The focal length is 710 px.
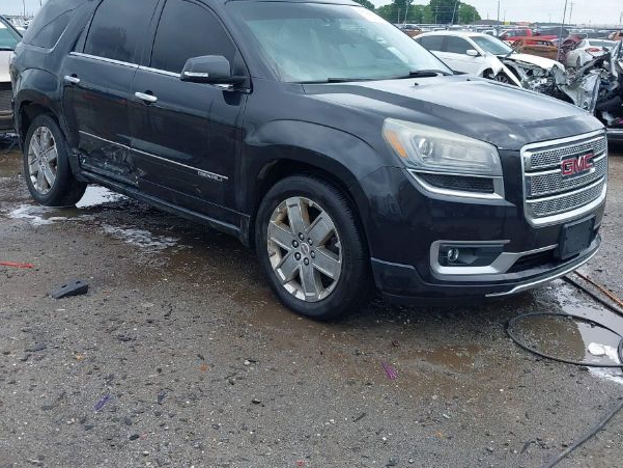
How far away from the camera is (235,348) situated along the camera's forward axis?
3843 millimetres

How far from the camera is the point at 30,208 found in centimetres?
651

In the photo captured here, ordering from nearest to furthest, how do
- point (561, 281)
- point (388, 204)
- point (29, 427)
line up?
1. point (29, 427)
2. point (388, 204)
3. point (561, 281)

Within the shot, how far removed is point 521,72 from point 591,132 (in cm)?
1132

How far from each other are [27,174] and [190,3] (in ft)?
8.93

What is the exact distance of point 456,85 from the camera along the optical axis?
15.0ft

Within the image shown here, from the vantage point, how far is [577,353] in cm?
394

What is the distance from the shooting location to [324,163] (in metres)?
3.85

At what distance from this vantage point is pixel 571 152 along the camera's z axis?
3960 mm

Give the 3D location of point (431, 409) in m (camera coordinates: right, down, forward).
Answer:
(0.56, 0.81, 3.33)

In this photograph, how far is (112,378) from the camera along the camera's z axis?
3.50 metres

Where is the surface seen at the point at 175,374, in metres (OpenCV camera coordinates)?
(-0.68, 0.70, 3.56)

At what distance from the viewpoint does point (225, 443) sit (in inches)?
119

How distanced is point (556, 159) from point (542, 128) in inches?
7.2

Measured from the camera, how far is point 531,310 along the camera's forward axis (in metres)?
4.48

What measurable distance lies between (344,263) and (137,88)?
7.01ft

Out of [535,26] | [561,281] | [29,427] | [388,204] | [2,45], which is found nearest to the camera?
[29,427]

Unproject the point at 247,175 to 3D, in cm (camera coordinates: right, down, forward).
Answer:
(-39, -36, 431)

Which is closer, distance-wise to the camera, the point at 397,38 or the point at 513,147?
the point at 513,147

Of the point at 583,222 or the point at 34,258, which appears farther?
the point at 34,258

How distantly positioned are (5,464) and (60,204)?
388cm

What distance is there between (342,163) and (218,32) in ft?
4.79

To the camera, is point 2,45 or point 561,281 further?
point 2,45
